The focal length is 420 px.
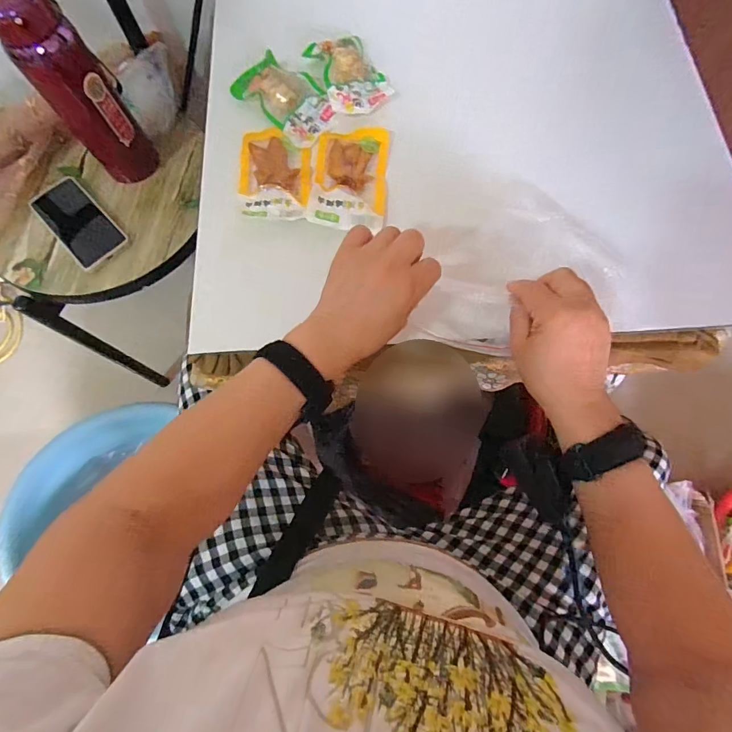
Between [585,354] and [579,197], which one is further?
[579,197]

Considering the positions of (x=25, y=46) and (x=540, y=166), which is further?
(x=540, y=166)

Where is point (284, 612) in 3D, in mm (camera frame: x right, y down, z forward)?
(-45, 135, 230)

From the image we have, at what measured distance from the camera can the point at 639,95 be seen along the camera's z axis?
0.53 meters

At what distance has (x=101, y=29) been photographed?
0.60 meters

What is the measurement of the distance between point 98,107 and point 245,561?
1.865 feet

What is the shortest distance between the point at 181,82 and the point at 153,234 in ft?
0.94

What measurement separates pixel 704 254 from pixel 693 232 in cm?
3.1

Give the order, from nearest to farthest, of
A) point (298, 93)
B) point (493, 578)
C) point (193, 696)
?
1. point (193, 696)
2. point (493, 578)
3. point (298, 93)

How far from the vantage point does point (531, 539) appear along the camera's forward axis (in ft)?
1.53

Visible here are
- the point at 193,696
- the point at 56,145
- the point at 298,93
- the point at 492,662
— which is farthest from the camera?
the point at 56,145

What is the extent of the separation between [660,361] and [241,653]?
0.44 meters

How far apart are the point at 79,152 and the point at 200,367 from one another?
49.5 cm

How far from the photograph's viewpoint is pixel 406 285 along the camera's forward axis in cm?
32.8

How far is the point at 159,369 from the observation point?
791 millimetres

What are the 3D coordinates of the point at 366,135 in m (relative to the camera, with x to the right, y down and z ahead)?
(0.001, -0.269, 0.488)

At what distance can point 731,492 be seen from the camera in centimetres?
76.3

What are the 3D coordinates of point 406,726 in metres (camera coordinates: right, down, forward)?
(0.019, 0.168, 0.196)

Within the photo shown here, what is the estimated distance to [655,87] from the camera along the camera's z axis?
1.712 feet

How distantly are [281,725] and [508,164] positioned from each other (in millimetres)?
675

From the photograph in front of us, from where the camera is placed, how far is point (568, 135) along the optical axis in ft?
1.90

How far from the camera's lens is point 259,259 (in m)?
0.45

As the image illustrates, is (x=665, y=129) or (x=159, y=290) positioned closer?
(x=665, y=129)
